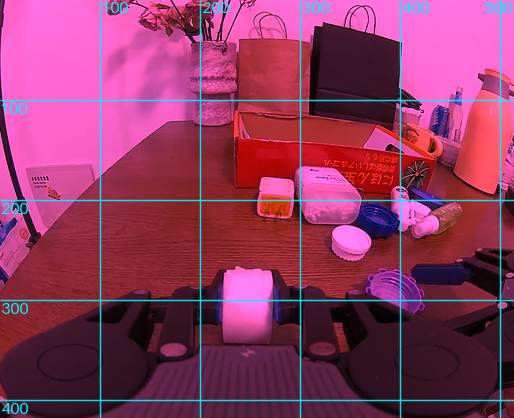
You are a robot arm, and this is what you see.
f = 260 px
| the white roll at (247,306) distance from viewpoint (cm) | 10.8 |
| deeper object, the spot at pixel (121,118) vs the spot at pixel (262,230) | spot at pixel (121,118) |
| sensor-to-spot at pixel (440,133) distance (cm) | 74.2 |
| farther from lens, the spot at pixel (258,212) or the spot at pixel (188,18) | spot at pixel (188,18) |
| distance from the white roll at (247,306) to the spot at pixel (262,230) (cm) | 16.7 |
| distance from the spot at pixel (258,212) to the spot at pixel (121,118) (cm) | 74.5 |
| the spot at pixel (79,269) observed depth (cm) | 19.8 |
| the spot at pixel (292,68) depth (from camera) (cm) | 64.9 |
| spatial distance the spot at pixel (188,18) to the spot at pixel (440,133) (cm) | 92.1 |
